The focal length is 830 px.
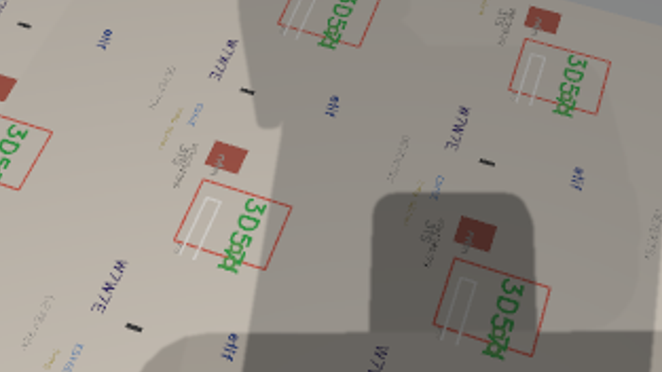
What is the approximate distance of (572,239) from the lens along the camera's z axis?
9.47 inches

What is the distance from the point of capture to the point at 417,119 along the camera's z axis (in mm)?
261

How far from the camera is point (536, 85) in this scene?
262 mm

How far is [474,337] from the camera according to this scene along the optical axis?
23.2 centimetres

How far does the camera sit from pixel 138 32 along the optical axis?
0.929 ft

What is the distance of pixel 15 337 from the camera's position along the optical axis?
24.6 cm
